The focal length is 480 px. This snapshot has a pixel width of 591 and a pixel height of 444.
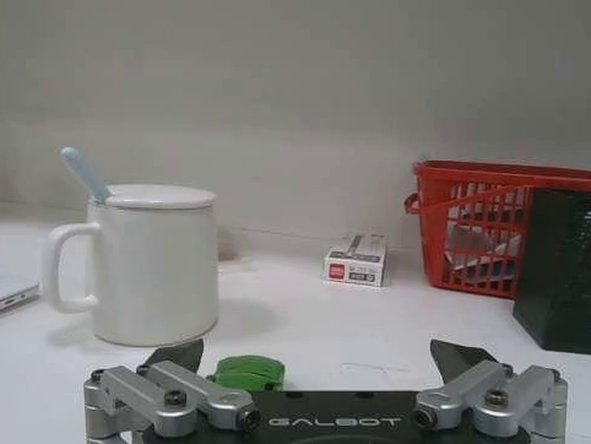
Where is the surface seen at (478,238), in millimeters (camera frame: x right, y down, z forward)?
(169, 16, 442)

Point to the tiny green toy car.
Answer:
(248, 371)

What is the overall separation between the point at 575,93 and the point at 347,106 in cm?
26.1

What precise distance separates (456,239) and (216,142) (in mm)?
370

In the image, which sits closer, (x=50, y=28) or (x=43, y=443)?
(x=43, y=443)

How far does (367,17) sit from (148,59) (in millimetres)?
312

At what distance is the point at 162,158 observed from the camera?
706mm

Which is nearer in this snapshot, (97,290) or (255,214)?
(97,290)

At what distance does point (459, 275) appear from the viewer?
0.457 meters

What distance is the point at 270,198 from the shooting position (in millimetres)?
668

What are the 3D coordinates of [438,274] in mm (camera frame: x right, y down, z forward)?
(139, 51, 465)

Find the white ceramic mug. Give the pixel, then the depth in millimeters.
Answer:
(155, 263), 304 millimeters

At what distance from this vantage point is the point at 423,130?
595mm

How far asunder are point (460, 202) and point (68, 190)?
0.618 metres

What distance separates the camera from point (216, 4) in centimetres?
64.6

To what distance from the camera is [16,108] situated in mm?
774

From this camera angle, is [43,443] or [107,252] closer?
[43,443]

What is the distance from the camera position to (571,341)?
13.19 inches

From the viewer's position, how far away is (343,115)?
620 mm
